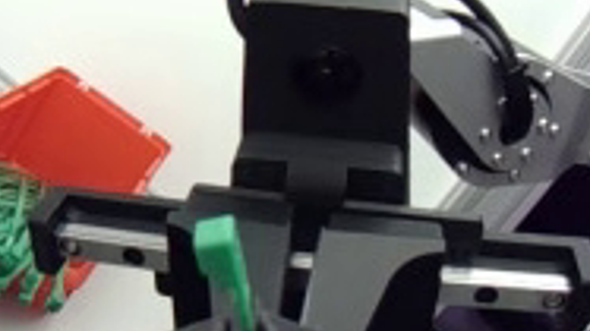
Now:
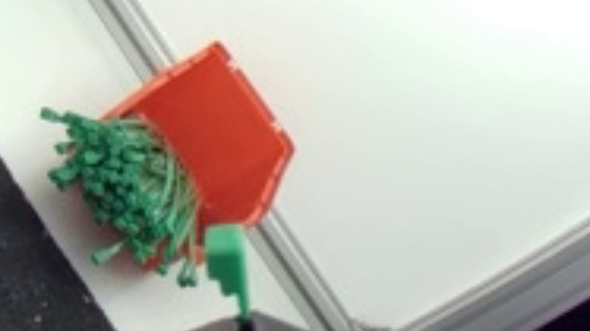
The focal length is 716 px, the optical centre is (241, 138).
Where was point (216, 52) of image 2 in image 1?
[60, 77]
